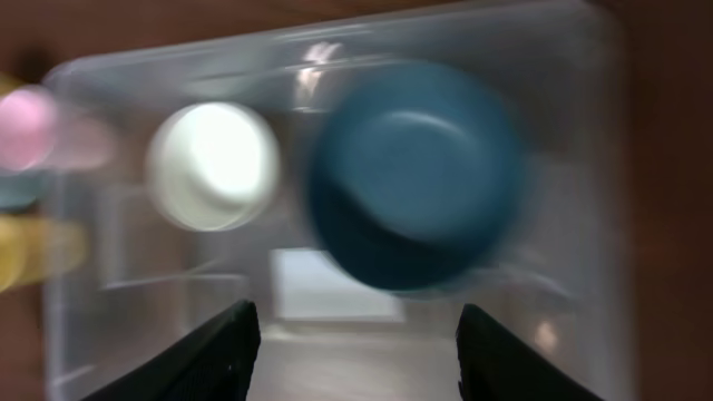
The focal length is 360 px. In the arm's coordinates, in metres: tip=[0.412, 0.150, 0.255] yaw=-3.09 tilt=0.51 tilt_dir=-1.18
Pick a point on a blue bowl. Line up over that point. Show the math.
Blue bowl: at (417, 172)
Spot straight below the gripper: (402, 253)
Gap right in the picture ≈ 0.013 m
Gap up in the picture ≈ 0.070 m
Picture right, in the arm's axes = (cos(yaw), sin(yaw)) = (cos(-3.09), sin(-3.09)) = (-0.999, -0.052)
Picture up, in the arm's axes = (-sin(yaw), cos(yaw)) = (0.052, -0.999)
Move = gap right * picture right + gap up * picture up = 0.013 * (-0.999, -0.052) + 0.070 * (0.052, -0.999) = (-0.009, -0.071) m
New position = tip + move = (0.412, 0.150) + (-0.009, -0.071) = (0.403, 0.079) m
Distance to move = sqrt((-0.009)^2 + (-0.071)^2) = 0.072 m
Lined up before moving (within 0.02 m)? 0.072 >= 0.02, so no
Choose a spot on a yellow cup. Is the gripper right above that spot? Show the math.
Yellow cup: at (38, 238)
Spot straight below the gripper: (402, 253)
Gap right in the picture ≈ -0.364 m
Gap up in the picture ≈ 0.008 m
Picture right, in the arm's axes = (cos(yaw), sin(yaw)) = (cos(-3.09), sin(-3.09)) = (-0.999, -0.052)
Picture up, in the arm's axes = (-sin(yaw), cos(yaw)) = (0.052, -0.999)
Move = gap right * picture right + gap up * picture up = -0.364 * (-0.999, -0.052) + 0.008 * (0.052, -0.999) = (0.364, 0.011) m
New position = tip + move = (0.412, 0.150) + (0.364, 0.011) = (0.776, 0.161) m
Distance to move = sqrt(0.364^2 + 0.011^2) = 0.364 m
Lined up (within 0.02 m)? 0.364 >= 0.02, so no
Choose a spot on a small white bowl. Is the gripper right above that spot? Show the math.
Small white bowl: at (214, 155)
Spot straight below the gripper: (402, 253)
Gap right in the picture ≈ -0.192 m
Gap up in the picture ≈ 0.094 m
Picture right, in the arm's axes = (cos(yaw), sin(yaw)) = (cos(-3.09), sin(-3.09)) = (-0.999, -0.052)
Picture up, in the arm's axes = (-sin(yaw), cos(yaw)) = (0.052, -0.999)
Move = gap right * picture right + gap up * picture up = -0.192 * (-0.999, -0.052) + 0.094 * (0.052, -0.999) = (0.197, -0.084) m
New position = tip + move = (0.412, 0.150) + (0.197, -0.084) = (0.609, 0.066) m
Distance to move = sqrt(0.197^2 + (-0.084)^2) = 0.214 m
Lined up (within 0.02 m)? 0.214 >= 0.02, so no
